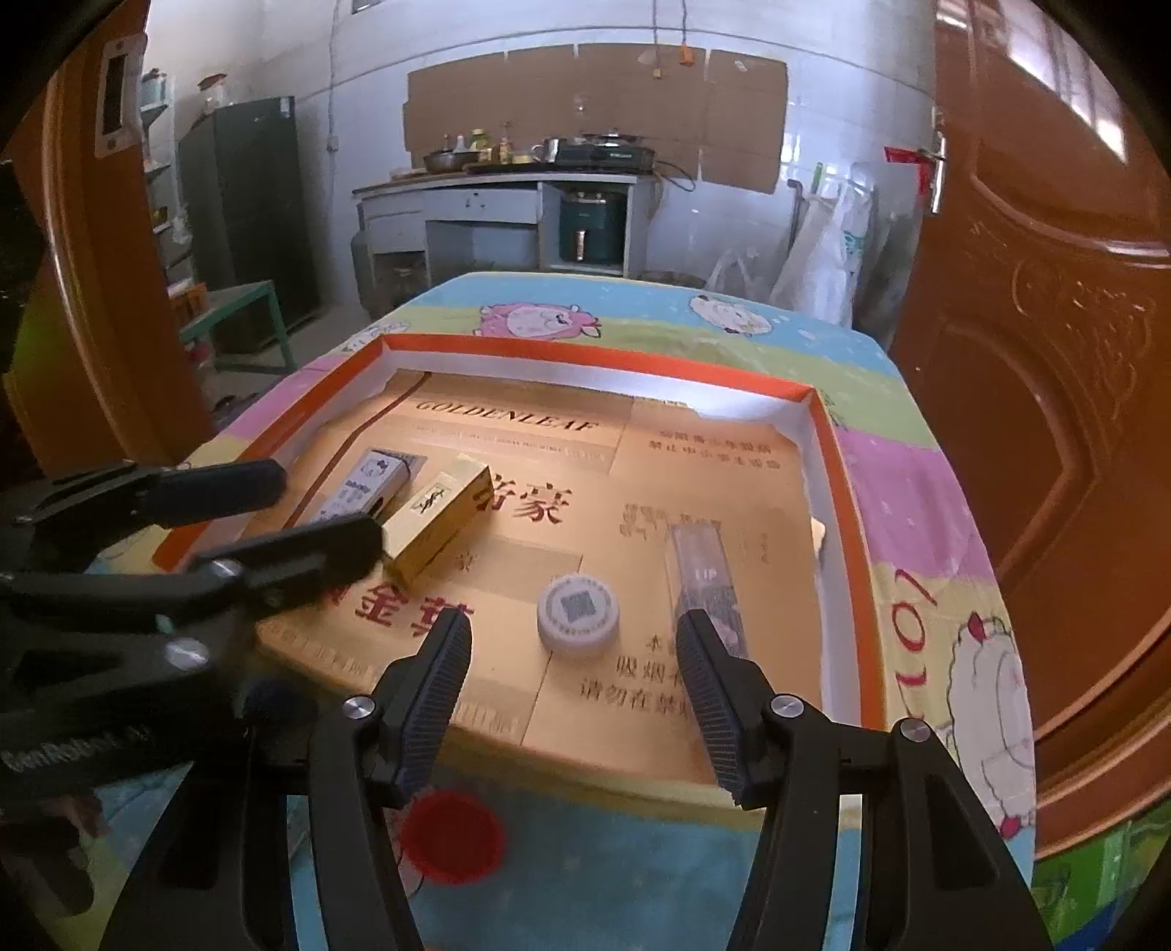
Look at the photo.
Q: Panning which way, right or left, would be a mistake if you want the pastel sheep-print cloth at pixel x=923, y=513 centred in the shot?
A: left
Q: Suppose a sound pulse were emitted from the camera. Which would it hit later, the white jar or the red cap at pixel x=454, y=838?
A: the white jar
